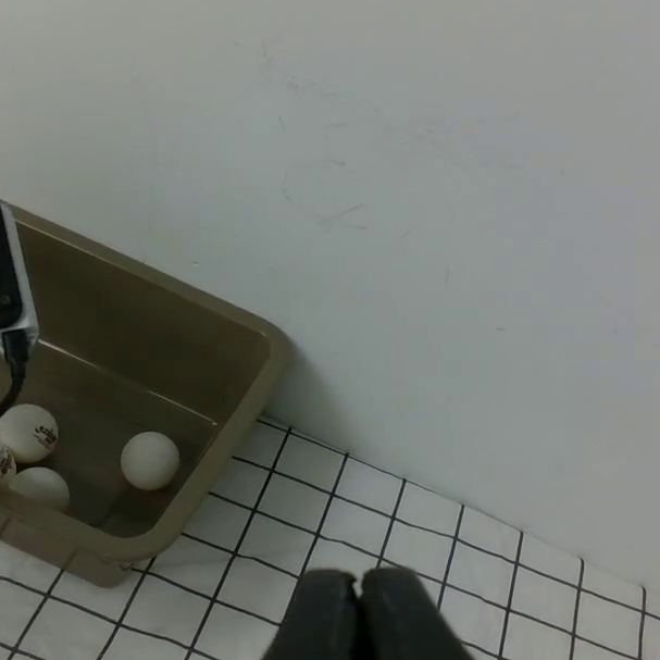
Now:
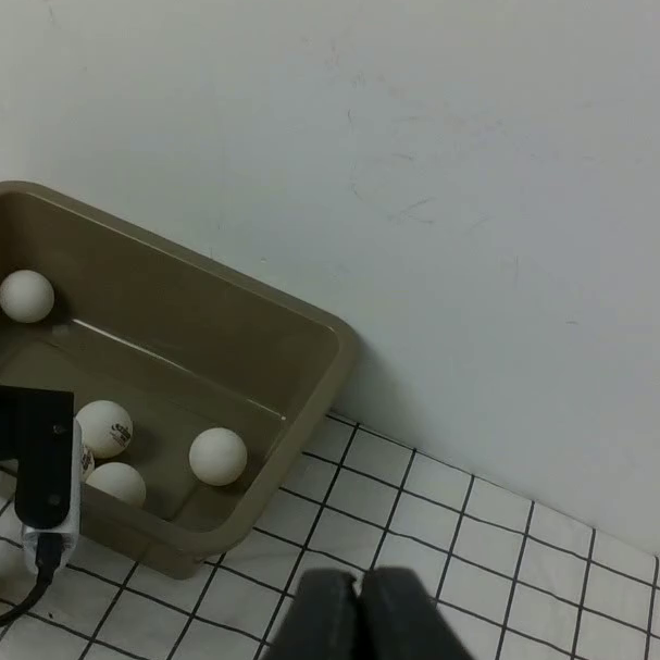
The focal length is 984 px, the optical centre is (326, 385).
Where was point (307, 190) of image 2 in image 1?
[238, 194]
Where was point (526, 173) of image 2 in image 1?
[455, 180]
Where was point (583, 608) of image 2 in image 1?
[510, 610]
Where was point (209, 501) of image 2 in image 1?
[137, 508]
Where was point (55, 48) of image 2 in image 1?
out of view
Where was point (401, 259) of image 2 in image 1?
[332, 264]
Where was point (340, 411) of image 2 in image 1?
[272, 416]
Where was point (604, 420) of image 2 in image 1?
[531, 425]
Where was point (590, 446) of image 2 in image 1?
[518, 450]
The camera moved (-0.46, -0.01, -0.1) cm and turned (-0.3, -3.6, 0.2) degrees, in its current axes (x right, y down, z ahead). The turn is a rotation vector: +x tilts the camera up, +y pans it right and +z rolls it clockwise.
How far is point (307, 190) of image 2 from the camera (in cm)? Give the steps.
In image 1: (238, 194)
Lens distortion: small
Corrected for the turn = (238, 194) rotated by (0.3, 3.6, -0.2) degrees = (299, 190)
Shift in x = 299 - 307 = -8 px, too small to triangulate
Depth by eye ≈ 64.7 cm
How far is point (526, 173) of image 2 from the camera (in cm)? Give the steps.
In image 1: (455, 180)
Lens distortion: small
Corrected for the turn = (455, 180) rotated by (0.3, 3.6, -0.2) degrees = (518, 172)
Shift in x = 518 - 526 = -8 px, too small to triangulate
Depth by eye ≈ 57.7 cm
